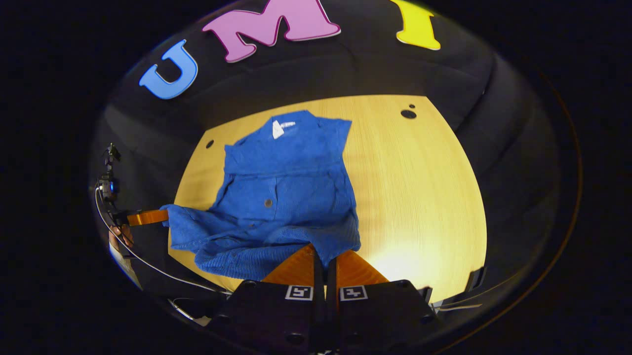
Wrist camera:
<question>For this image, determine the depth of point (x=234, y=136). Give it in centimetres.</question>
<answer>Approximately 58.9 cm.</answer>
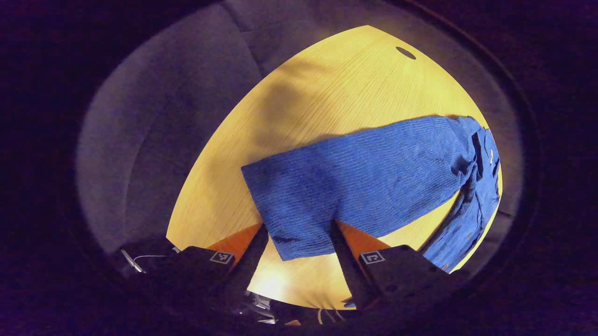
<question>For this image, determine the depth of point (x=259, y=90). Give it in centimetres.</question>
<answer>Approximately 16.8 cm.</answer>
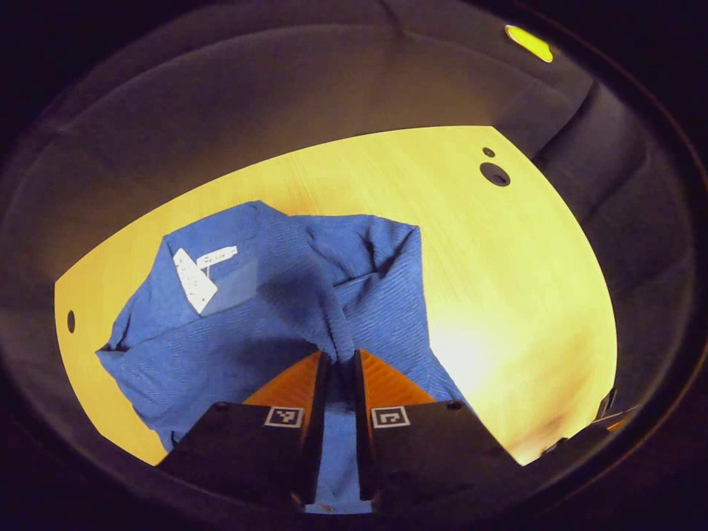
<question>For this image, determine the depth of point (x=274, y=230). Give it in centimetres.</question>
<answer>Approximately 23.0 cm.</answer>
